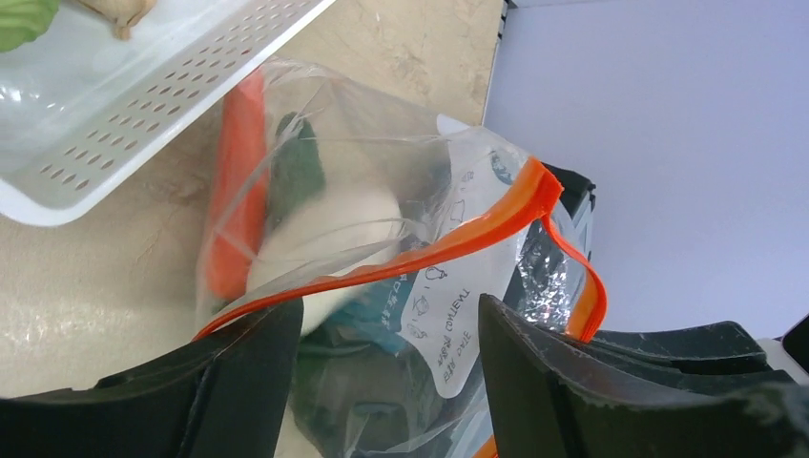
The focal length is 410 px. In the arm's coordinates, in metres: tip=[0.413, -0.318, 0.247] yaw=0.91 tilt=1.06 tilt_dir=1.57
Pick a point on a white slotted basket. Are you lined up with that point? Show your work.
White slotted basket: at (69, 176)
Going straight down, the gripper lands at: (118, 211)
Error right in the picture ≈ -0.037 m
Error up in the picture ≈ 0.033 m
Picture right, in the arm's axes = (cos(yaw), sin(yaw)) = (cos(0.91), sin(0.91)) = (0.614, 0.790)
Picture up, in the arm's axes = (-sin(yaw), cos(yaw)) = (-0.790, 0.614)
Move = error right * picture right + error up * picture up = -0.037 * (0.614, 0.790) + 0.033 * (-0.790, 0.614) = (-0.049, -0.009) m
Target = tip + move = (0.413, -0.318) + (-0.049, -0.009) = (0.364, -0.327) m
Distance to move = sqrt((-0.049)^2 + (-0.009)^2) = 0.050 m
Lined up (within 0.02 m)? 0.050 >= 0.02, so no
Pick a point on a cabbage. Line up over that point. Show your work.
Cabbage: at (26, 31)
Going straight down, the gripper lands at: (118, 211)
Error right in the picture ≈ -0.045 m
Error up in the picture ≈ 0.098 m
Picture right, in the arm's axes = (cos(yaw), sin(yaw)) = (cos(0.91), sin(0.91)) = (0.614, 0.790)
Picture up, in the arm's axes = (-sin(yaw), cos(yaw)) = (-0.790, 0.614)
Move = error right * picture right + error up * picture up = -0.045 * (0.614, 0.790) + 0.098 * (-0.790, 0.614) = (-0.105, 0.025) m
Target = tip + move = (0.413, -0.318) + (-0.105, 0.025) = (0.308, -0.293) m
Distance to move = sqrt((-0.105)^2 + 0.025^2) = 0.108 m
Already lined up (within 0.02 m)? 0.108 >= 0.02, so no
